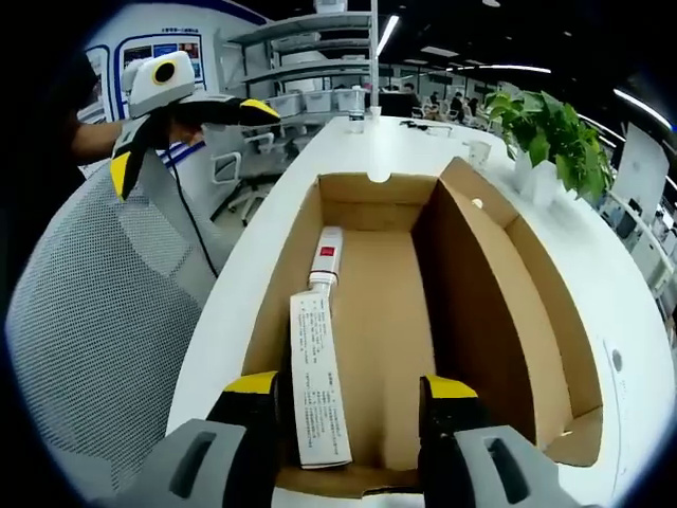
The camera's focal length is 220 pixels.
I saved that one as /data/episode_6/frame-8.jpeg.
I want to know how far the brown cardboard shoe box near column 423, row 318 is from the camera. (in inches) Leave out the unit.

8

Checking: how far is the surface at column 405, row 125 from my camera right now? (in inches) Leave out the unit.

38

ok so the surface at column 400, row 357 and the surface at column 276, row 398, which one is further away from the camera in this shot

surface at column 400, row 357

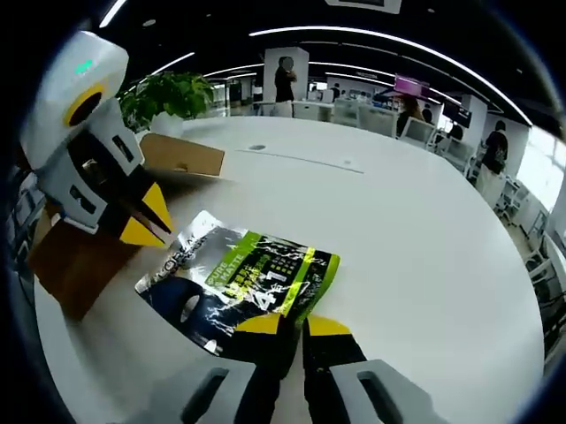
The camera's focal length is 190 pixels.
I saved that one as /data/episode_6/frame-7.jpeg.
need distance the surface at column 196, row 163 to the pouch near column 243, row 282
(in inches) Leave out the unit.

7

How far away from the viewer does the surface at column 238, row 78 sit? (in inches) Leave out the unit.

166

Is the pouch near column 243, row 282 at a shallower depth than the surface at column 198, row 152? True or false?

True.

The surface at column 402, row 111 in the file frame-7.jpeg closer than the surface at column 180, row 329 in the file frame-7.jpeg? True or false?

False.

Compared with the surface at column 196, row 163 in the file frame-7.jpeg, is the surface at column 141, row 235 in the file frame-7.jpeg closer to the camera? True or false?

True.

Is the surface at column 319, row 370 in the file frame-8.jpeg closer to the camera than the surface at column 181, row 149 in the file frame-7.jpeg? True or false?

True.

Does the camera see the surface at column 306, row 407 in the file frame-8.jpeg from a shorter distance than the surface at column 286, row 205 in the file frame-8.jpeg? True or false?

True.

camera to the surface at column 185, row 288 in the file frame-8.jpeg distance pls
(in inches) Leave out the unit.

9

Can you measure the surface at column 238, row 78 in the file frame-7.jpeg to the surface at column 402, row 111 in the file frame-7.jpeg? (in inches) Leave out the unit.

194

